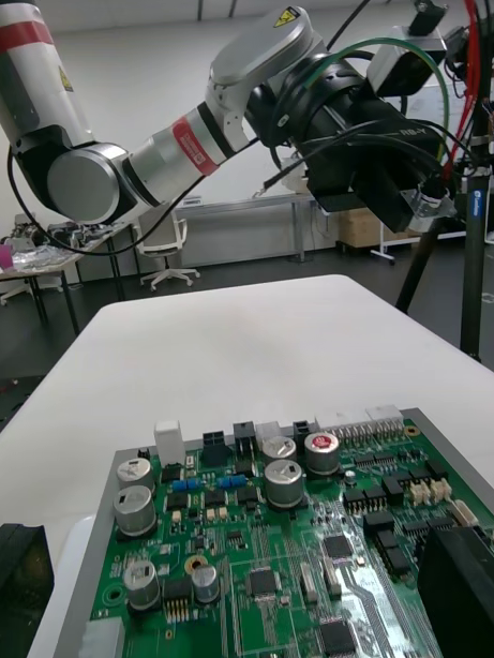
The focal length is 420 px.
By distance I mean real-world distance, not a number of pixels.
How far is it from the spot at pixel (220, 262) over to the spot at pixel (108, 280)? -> 1.40 m.
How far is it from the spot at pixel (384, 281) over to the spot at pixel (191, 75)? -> 3.19 m.
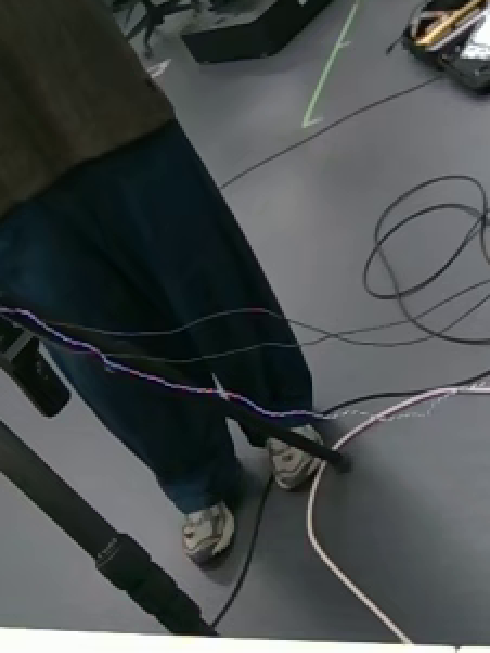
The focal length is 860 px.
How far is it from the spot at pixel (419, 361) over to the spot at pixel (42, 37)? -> 1.04 m.
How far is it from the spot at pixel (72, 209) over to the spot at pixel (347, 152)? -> 1.52 m.
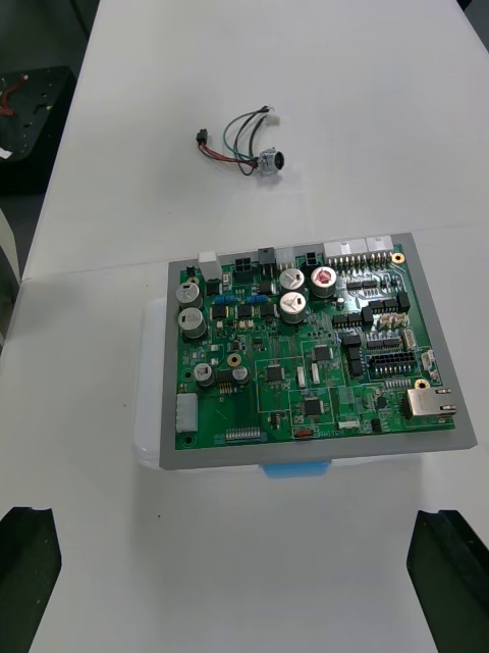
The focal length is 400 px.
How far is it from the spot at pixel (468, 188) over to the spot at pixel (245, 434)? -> 0.46 m.
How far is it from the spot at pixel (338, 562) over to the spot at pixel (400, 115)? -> 0.59 m.
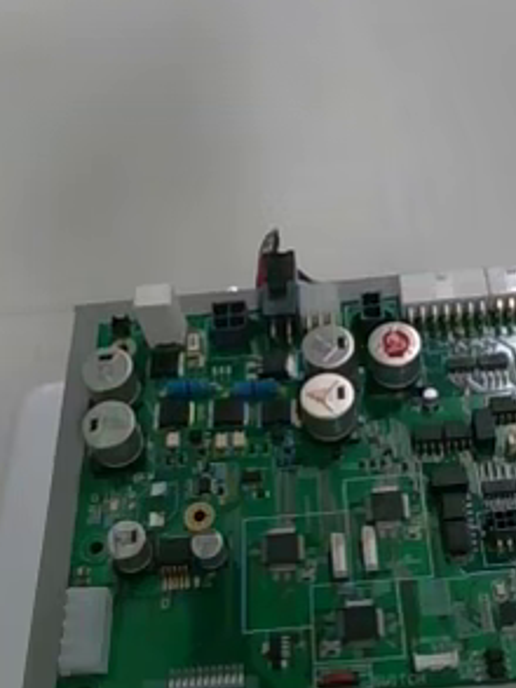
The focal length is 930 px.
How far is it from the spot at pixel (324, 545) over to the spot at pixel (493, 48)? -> 0.48 m.
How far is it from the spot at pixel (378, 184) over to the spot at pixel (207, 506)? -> 0.33 m.
